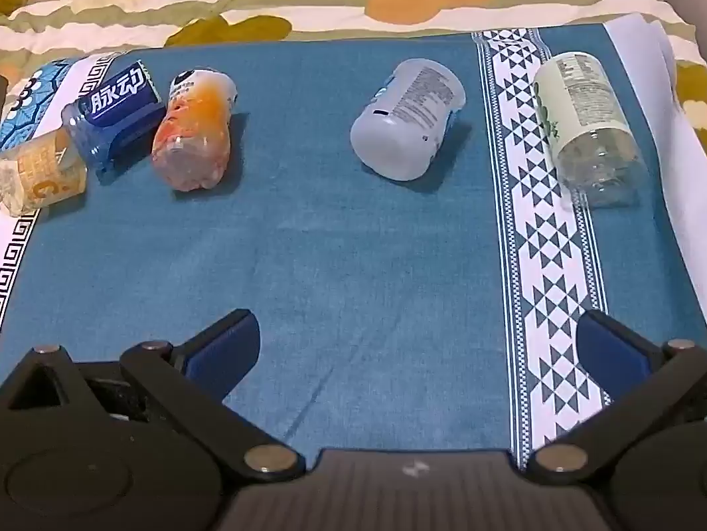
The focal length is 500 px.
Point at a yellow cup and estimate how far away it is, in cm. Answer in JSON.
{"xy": [40, 178], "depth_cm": 30.9}
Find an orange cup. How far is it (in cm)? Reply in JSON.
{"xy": [194, 138], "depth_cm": 31.9}
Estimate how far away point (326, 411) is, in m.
0.271
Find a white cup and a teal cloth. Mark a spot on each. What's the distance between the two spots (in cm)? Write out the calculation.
White cup: at (408, 118), depth ~ 32.1 cm
Teal cloth: at (342, 241), depth ~ 33.5 cm
Offset across the image ~ 9.3 cm
Depth offset = 33.5 - 32.1 = 1.4 cm
Straight-line distance = sqrt(offset across the image**2 + depth offset**2) = sqrt(9.3**2 + 1.4**2) = 9.4 cm
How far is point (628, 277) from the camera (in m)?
0.317
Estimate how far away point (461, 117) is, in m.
0.399
